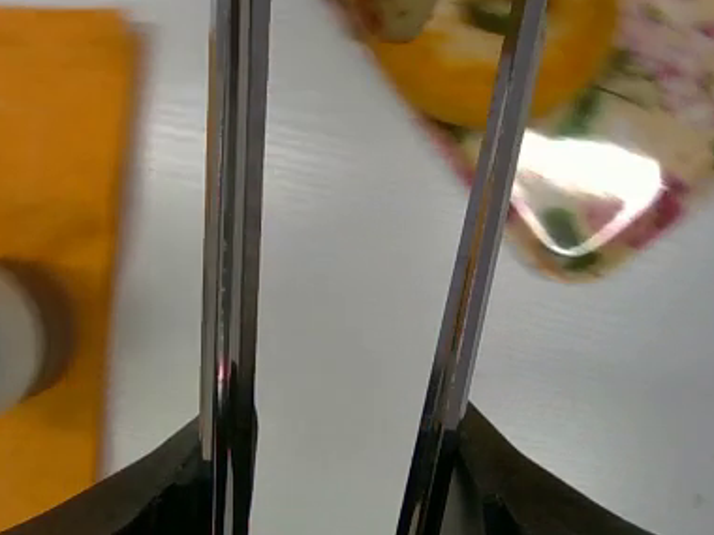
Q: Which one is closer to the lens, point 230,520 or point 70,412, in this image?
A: In this photo, of point 230,520 and point 70,412, the one closer to the camera is point 230,520.
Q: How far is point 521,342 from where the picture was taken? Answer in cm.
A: Point 521,342 has a depth from the camera of 33.0 centimeters.
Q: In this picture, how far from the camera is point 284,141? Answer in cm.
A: The picture puts point 284,141 at a depth of 33.4 centimeters.
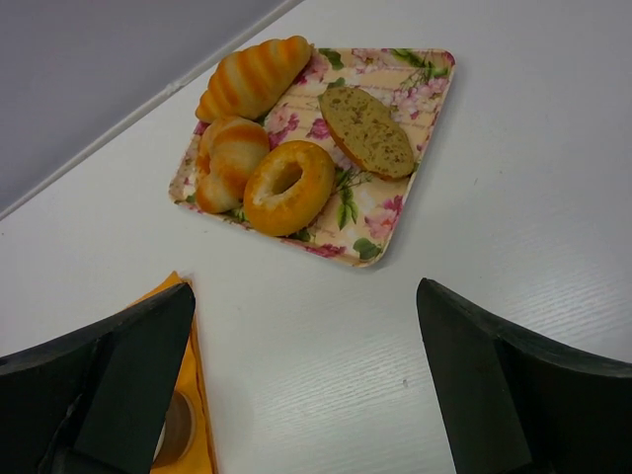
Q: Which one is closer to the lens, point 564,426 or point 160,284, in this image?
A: In this photo, of point 564,426 and point 160,284, the one closer to the camera is point 564,426.
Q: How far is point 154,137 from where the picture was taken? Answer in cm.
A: Point 154,137 has a depth from the camera of 54.9 centimeters.
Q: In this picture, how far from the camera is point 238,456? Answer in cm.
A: The picture puts point 238,456 at a depth of 33.9 centimeters.
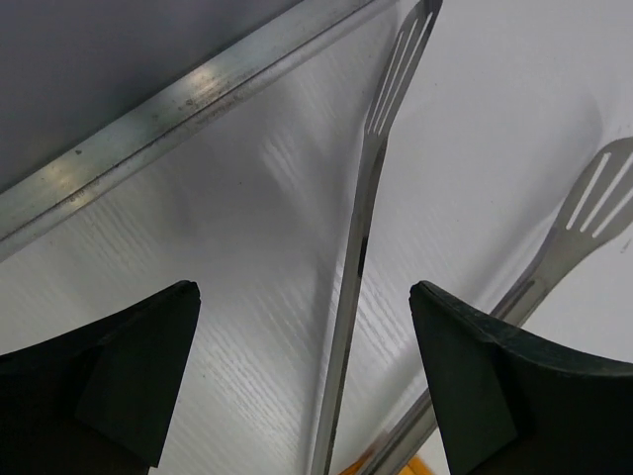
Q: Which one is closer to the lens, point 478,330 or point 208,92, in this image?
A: In this photo, of point 478,330 and point 208,92, the one closer to the camera is point 478,330.
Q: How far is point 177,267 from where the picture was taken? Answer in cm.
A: Point 177,267 has a depth from the camera of 17.2 centimeters.
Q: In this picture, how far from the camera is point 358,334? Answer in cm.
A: The picture puts point 358,334 at a depth of 20.2 centimeters.
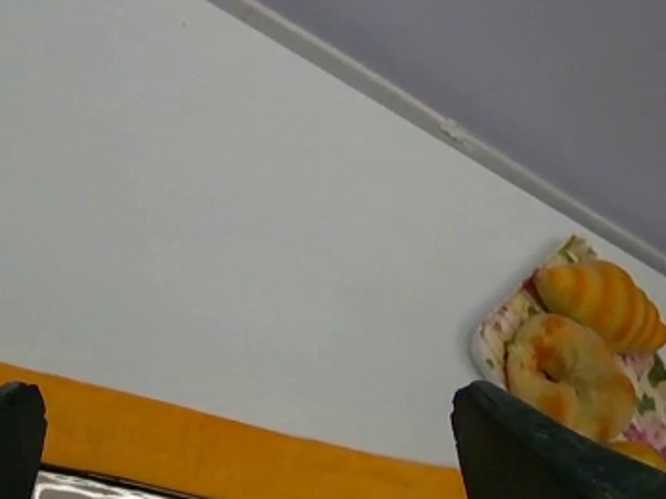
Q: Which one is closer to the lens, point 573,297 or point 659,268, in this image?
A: In this photo, of point 573,297 and point 659,268, the one closer to the camera is point 573,297.
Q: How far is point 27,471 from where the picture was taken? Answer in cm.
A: Point 27,471 has a depth from the camera of 13.4 centimeters.
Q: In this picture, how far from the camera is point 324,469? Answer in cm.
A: The picture puts point 324,469 at a depth of 44.2 centimeters.
